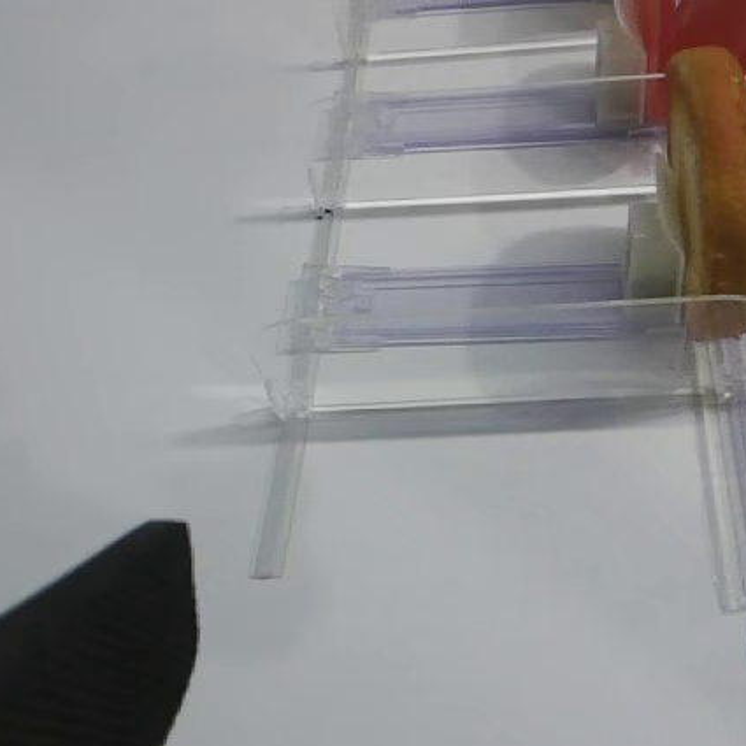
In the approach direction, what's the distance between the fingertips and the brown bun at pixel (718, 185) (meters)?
0.157 m in the pointing direction.
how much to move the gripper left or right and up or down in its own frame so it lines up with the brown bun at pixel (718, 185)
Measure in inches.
The sideways and vertical offset from the gripper's axis to the brown bun at pixel (718, 185) is 2.9 in to the right and 1.2 in up.
